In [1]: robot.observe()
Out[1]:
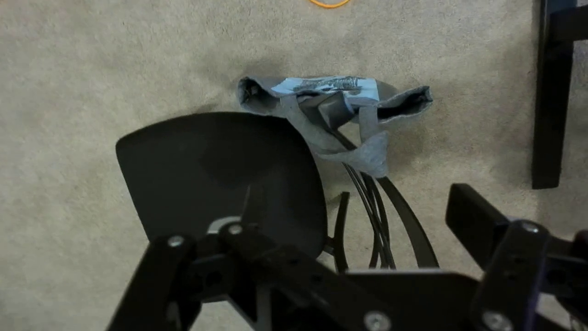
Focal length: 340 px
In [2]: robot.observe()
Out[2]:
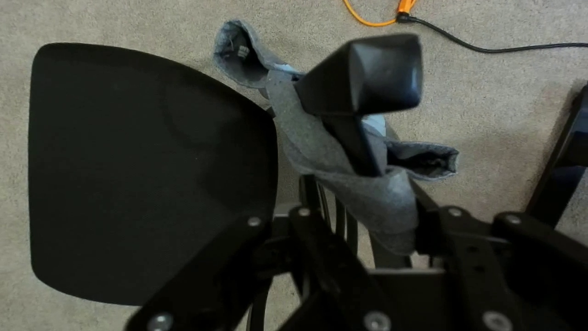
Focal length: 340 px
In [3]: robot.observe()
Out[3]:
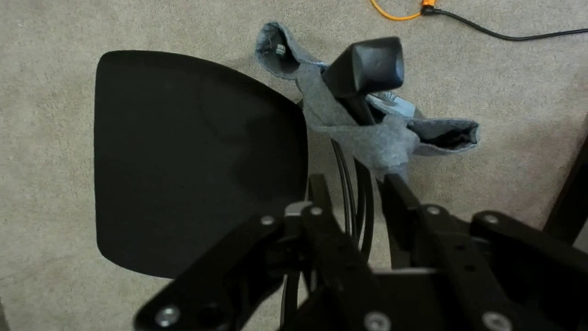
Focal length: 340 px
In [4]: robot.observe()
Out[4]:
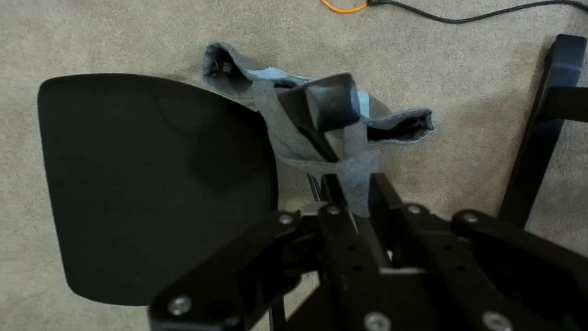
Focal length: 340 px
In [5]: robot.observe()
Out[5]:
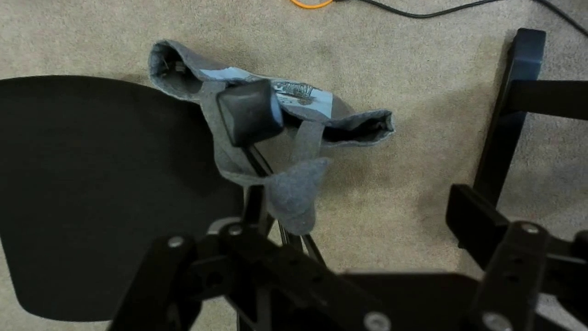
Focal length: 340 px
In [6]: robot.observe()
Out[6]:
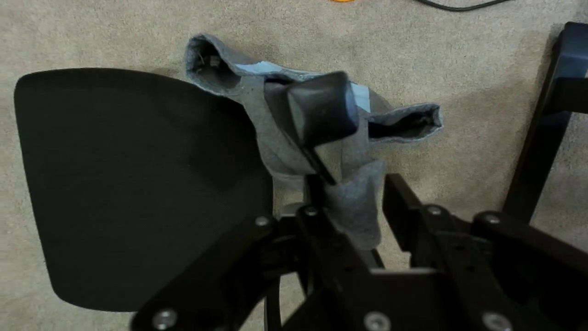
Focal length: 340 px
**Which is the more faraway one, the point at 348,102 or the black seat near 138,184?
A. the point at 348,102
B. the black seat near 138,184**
B

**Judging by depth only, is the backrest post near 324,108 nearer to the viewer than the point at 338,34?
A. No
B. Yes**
B

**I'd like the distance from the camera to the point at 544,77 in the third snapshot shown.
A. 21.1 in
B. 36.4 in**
B

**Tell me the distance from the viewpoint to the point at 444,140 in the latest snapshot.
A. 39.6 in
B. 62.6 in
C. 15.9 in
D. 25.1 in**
A

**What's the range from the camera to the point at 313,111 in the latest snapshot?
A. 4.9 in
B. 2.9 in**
A

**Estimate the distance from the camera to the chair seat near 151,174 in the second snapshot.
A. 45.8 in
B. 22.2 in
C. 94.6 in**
B

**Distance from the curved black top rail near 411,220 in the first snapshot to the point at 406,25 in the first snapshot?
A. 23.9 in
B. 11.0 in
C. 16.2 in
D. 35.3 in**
D

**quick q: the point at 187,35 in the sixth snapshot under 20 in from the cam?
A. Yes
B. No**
B

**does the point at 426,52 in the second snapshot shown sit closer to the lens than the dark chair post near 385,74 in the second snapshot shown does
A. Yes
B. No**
B

